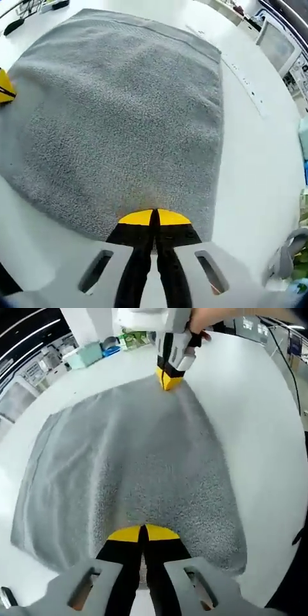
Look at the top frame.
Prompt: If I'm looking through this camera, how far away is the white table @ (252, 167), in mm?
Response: About 167 millimetres from the camera.

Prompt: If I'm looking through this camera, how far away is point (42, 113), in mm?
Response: About 101 millimetres from the camera.

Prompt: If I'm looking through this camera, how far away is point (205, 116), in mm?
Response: About 148 millimetres from the camera.

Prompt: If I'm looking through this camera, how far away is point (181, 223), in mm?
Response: About 84 millimetres from the camera.

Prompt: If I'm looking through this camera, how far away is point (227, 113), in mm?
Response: About 169 millimetres from the camera.

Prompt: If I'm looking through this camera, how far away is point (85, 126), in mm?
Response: About 113 millimetres from the camera.

